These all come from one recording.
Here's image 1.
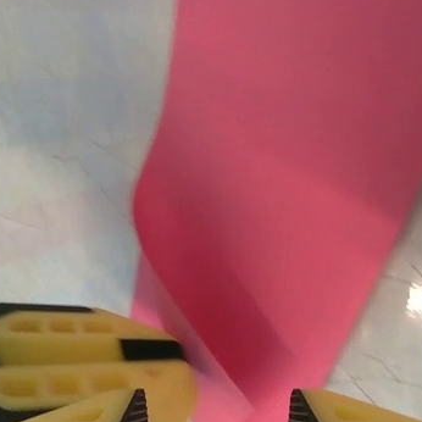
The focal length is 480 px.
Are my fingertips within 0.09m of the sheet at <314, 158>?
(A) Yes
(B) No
A
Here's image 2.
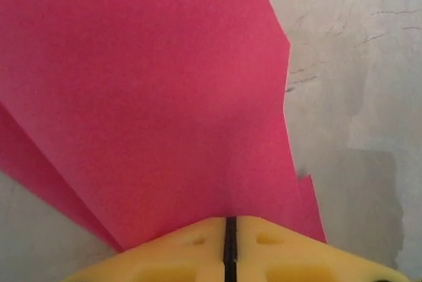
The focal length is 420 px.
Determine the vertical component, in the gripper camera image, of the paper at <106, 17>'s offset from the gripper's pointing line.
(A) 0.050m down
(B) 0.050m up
B
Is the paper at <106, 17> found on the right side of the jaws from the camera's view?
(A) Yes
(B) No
B
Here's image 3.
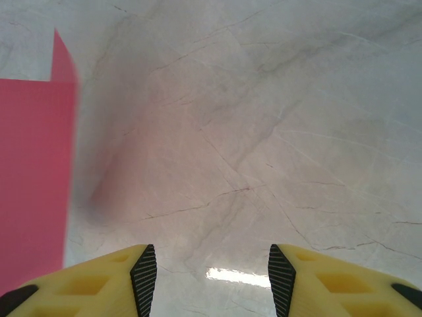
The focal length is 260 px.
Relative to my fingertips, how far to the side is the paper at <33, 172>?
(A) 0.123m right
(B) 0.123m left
B
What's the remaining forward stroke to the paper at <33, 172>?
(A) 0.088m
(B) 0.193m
A
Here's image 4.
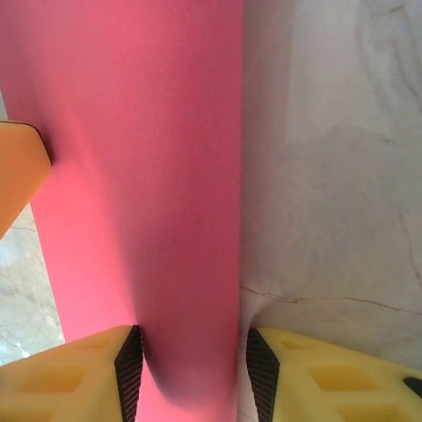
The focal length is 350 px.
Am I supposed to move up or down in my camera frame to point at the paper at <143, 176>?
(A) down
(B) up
B
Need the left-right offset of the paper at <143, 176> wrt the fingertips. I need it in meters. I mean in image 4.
0.013m left
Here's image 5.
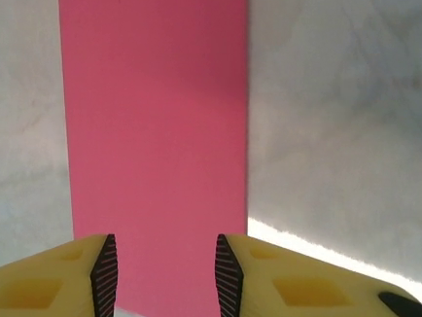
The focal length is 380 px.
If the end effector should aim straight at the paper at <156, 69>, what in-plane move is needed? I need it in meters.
0.004m left, then 0.015m up
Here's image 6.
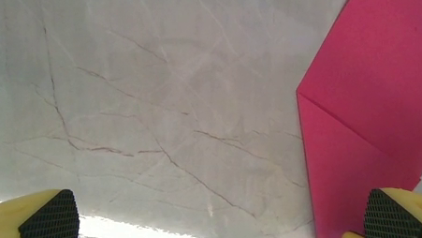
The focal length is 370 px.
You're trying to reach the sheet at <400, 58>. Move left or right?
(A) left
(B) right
B
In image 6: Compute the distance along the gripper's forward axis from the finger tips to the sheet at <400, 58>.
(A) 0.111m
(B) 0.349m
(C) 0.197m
A
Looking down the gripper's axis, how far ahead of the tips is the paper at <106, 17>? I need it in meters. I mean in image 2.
0.005m
